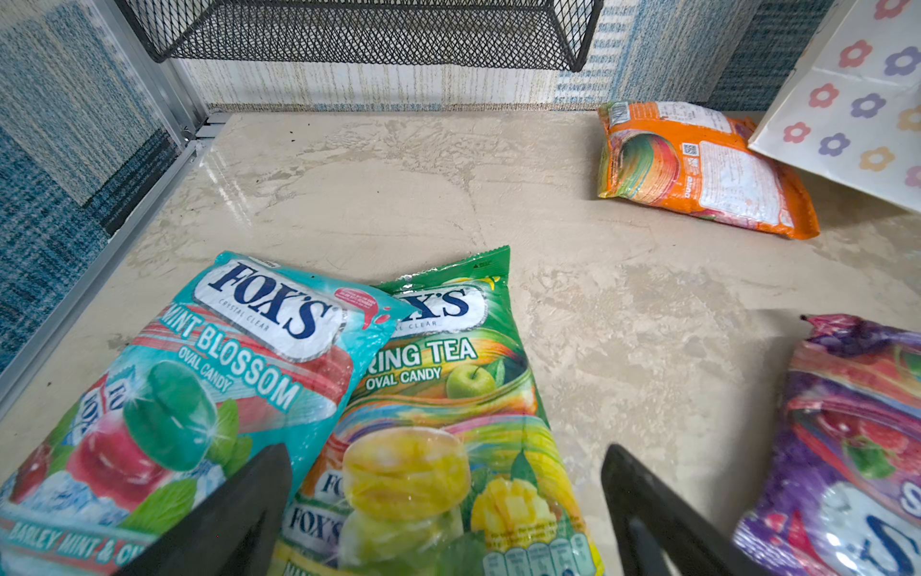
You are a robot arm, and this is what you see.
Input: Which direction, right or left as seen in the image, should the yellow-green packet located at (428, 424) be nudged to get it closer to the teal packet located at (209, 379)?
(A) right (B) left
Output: B
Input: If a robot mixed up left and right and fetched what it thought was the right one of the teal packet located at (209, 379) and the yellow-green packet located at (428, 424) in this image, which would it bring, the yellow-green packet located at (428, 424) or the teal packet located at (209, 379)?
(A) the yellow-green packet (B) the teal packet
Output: B
